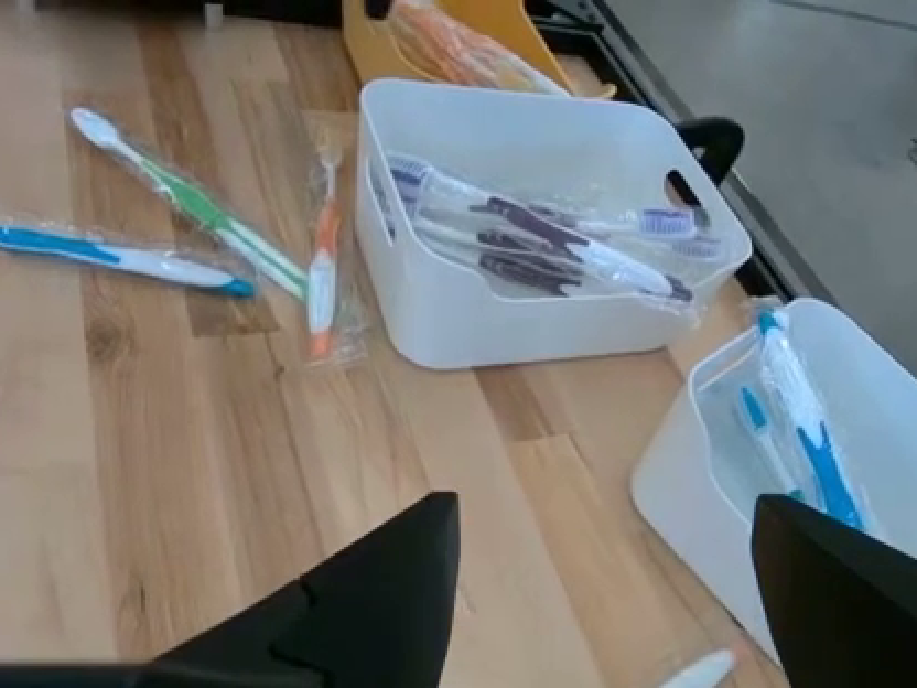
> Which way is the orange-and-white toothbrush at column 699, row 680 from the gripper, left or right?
Right.
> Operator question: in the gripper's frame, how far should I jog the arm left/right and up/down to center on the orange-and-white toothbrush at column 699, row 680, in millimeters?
59 millimeters to the right; 170 millimeters down.
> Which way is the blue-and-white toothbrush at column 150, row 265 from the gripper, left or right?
Left.
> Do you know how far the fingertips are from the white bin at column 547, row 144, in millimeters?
~365 millimeters.
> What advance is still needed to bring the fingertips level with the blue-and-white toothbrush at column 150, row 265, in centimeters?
~25.0 centimeters.
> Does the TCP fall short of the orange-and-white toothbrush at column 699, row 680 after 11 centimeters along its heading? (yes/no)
Yes.
